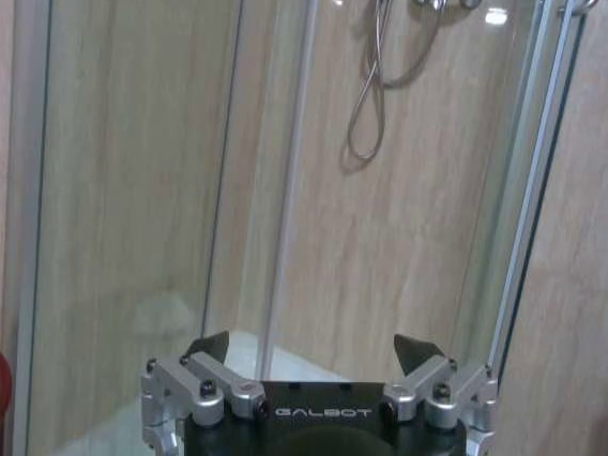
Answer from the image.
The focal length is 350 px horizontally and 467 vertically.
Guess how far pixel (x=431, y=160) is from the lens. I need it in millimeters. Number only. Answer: 1156
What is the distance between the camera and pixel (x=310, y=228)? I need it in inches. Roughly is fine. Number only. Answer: 51
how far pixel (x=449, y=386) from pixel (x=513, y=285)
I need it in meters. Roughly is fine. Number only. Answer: 0.71
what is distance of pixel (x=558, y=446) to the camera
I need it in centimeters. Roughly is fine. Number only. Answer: 107
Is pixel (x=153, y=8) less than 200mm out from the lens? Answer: no
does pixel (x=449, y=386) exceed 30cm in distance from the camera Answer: no
